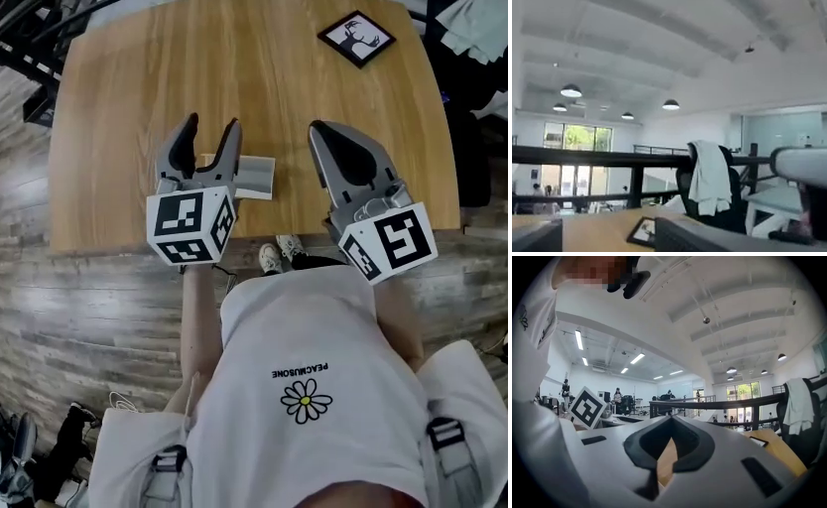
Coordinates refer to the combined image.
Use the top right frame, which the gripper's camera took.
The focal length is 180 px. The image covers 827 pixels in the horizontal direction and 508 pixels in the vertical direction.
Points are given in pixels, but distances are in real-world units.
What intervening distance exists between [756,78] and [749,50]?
1.596 meters

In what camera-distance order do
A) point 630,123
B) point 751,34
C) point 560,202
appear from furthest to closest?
point 630,123 → point 751,34 → point 560,202

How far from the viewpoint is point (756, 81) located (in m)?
4.776

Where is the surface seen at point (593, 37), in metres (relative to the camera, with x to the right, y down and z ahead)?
(-1.824, -2.330, 4.083)

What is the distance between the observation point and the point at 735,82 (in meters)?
5.199

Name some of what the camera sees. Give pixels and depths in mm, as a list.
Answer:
- white cloth (709, 177): 988 mm

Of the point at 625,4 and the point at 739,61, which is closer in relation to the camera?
the point at 625,4

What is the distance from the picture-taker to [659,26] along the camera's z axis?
12.043 feet

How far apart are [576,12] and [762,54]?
4.572m

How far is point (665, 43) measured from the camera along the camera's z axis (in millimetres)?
4653

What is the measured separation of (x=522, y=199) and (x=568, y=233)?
1.071ft

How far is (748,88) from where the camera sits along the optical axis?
4945 millimetres

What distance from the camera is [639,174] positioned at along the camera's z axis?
0.943 meters

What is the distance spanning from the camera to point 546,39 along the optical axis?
353.8cm

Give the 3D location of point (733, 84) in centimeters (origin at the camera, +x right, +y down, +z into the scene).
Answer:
(184.1, -117.0, 525.3)

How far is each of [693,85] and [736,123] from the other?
72.76 inches

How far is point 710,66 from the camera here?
5750 millimetres

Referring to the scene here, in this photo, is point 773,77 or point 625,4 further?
point 773,77
